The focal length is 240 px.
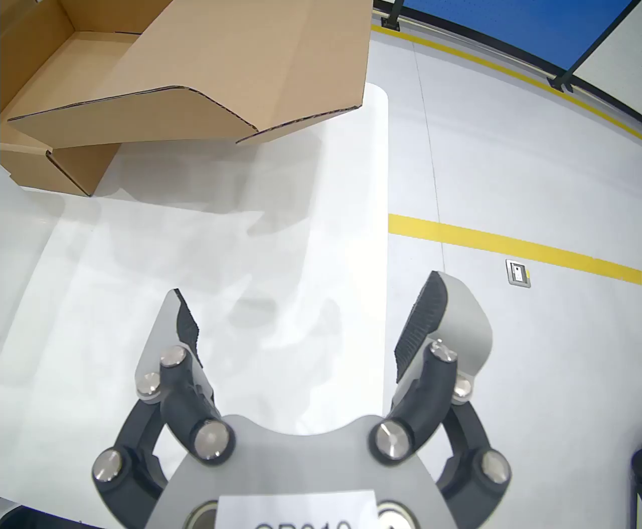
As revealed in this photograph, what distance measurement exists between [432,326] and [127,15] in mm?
584

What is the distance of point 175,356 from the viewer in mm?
79

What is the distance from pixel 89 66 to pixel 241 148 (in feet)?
0.941

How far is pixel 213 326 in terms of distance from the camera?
0.725ft

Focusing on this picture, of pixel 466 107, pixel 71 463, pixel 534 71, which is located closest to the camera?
pixel 71 463

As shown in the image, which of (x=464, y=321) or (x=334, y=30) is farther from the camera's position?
(x=334, y=30)

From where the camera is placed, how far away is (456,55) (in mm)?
1400

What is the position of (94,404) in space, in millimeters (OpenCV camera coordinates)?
(-184, 117, 189)

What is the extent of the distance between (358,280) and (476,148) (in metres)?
1.281

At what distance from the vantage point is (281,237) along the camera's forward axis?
25.8 centimetres

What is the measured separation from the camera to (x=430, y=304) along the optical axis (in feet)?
0.294

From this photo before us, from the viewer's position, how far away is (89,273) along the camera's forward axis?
223 mm

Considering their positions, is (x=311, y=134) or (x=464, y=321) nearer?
(x=464, y=321)

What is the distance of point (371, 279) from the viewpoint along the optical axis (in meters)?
0.253

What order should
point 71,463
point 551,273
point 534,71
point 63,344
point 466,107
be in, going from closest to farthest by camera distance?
1. point 71,463
2. point 63,344
3. point 551,273
4. point 466,107
5. point 534,71

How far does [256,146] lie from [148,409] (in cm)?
29.0

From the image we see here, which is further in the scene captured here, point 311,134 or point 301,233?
point 311,134

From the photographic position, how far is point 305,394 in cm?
21.0

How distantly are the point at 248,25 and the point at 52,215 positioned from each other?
28.1 centimetres

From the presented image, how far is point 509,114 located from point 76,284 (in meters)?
1.895

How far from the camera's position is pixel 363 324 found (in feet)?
0.775

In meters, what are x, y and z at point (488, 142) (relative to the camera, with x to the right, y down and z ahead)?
(0.877, -0.609, 1.157)

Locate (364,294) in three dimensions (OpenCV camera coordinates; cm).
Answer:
(5.0, 3.4, 24.6)
